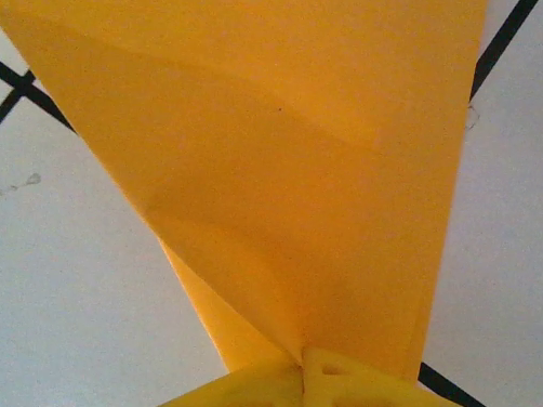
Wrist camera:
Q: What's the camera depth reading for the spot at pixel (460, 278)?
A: 0.094 m
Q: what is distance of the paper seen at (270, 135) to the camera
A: 0.106 m
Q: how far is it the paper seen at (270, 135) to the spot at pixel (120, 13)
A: 0.055 m
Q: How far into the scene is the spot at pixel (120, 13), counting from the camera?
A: 0.119 m
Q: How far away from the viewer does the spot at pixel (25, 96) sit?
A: 0.119 m
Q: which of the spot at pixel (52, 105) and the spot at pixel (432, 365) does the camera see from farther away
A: The spot at pixel (52, 105)
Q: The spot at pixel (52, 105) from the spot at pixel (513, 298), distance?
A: 0.125 m
